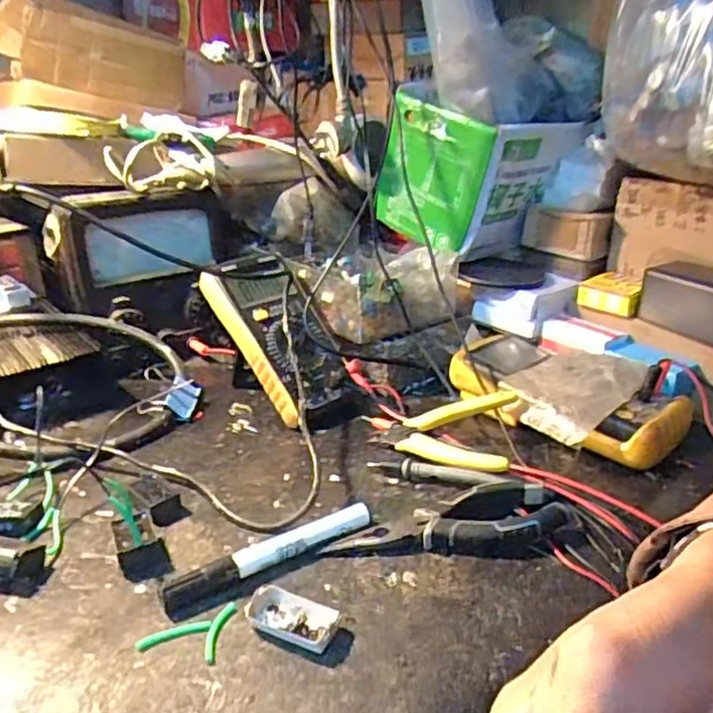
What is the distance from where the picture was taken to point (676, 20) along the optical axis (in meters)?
0.444

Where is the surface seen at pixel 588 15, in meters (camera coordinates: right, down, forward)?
(0.245, -0.359, 0.671)

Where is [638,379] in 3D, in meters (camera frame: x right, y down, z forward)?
(0.231, 0.019, 0.522)

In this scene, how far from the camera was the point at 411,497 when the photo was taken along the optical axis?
463mm

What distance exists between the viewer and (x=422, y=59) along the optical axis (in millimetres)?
772

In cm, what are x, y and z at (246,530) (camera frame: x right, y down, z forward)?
(-7.4, 11.6, 42.6)

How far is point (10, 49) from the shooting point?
0.670 meters

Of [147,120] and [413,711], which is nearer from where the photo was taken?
[413,711]

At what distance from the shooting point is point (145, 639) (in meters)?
0.339

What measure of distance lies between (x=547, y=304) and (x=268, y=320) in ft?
0.891

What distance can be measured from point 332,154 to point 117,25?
30.6 cm

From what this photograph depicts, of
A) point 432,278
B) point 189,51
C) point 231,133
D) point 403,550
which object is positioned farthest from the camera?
point 189,51

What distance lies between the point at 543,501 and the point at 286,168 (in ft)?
1.470

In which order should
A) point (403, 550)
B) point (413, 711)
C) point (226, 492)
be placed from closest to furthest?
point (413, 711) < point (403, 550) < point (226, 492)

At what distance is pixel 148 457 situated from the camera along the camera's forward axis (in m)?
0.505

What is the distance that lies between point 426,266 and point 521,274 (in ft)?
0.344

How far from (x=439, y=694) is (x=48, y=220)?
550mm

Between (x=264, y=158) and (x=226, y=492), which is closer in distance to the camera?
(x=226, y=492)

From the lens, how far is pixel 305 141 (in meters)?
0.694

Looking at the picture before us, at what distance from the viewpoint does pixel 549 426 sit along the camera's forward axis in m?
0.497

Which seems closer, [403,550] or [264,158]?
[403,550]

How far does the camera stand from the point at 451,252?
0.647 m

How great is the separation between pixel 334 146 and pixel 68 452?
0.385 meters
